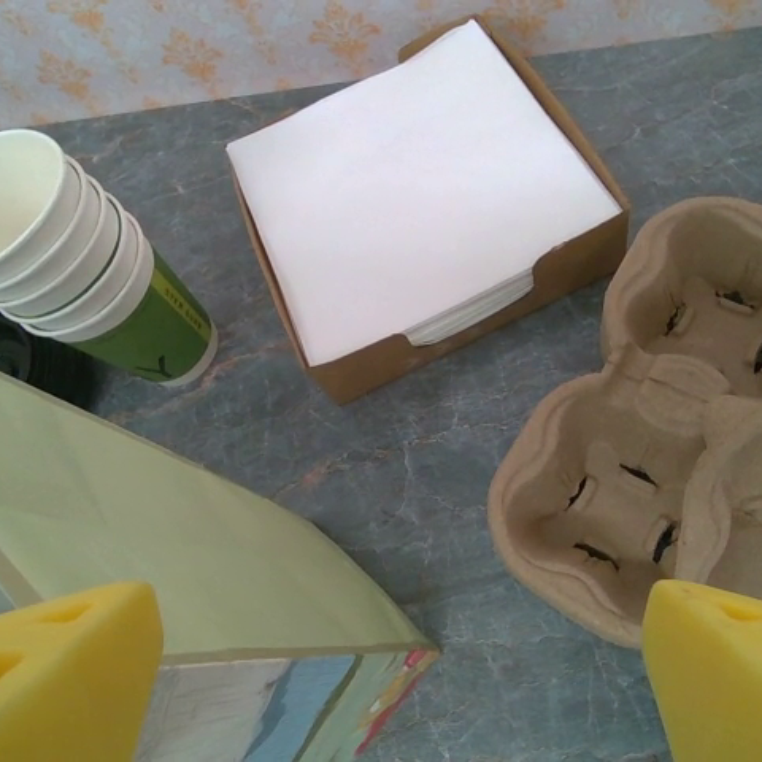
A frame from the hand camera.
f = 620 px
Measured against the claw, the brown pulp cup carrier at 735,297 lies right.
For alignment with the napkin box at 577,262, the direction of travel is right.
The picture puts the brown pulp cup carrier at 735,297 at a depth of 32.2 cm.
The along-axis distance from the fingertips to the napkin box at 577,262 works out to 28.6 cm.
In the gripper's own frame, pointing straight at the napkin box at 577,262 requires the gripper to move down.
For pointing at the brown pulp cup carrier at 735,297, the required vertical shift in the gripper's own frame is down.
